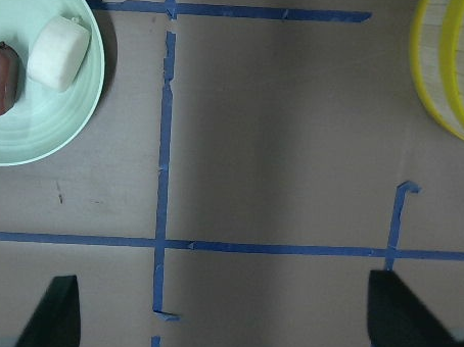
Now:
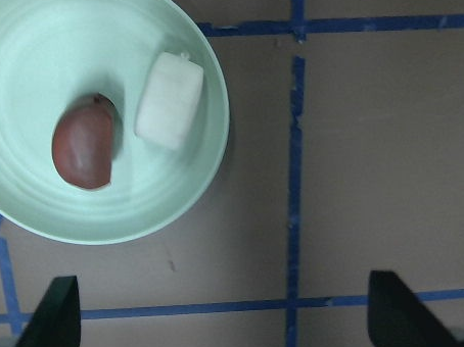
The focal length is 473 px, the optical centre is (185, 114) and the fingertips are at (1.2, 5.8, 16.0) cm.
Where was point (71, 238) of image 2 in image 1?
out of view
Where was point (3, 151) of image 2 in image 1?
out of view
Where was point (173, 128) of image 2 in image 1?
[54, 71]
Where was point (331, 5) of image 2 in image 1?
out of view
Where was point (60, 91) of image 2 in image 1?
out of view
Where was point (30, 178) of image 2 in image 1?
out of view
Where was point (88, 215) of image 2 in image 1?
out of view
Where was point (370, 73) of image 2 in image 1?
[228, 51]
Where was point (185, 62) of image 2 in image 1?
[72, 24]
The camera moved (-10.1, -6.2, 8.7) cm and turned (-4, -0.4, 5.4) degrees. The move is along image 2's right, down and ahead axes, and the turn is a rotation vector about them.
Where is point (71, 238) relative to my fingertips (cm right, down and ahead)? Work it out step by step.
Same point in image 1: out of view, so can't triangulate
Depth ~ 35.3 cm
Right of the camera = (x - centre x) * depth / focal length = (71 - 185) * 35.3 / 473 = -8.5 cm
Down from the camera = (y - centre y) * depth / focal length = (238 - 114) * 35.3 / 473 = 9.3 cm
From the fingertips = (right, down, depth) - fingertips = (-8.5, 9.3, 35.3) - (1.2, 5.8, 16.0) = (-9.7, 3.5, 19.3) cm
Is that point where the fingertips would close? no
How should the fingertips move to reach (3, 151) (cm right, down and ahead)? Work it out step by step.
Same point in image 1: out of view, so can't triangulate
Depth ~ 33.8 cm
Right of the camera = (x - centre x) * depth / focal length = (3 - 185) * 33.8 / 473 = -13.0 cm
Down from the camera = (y - centre y) * depth / focal length = (151 - 114) * 33.8 / 473 = 2.6 cm
From the fingertips = (right, down, depth) - fingertips = (-13.0, 2.6, 33.8) - (1.2, 5.8, 16.0) = (-14.2, -3.2, 17.8) cm
Is that point where the fingertips would close? no
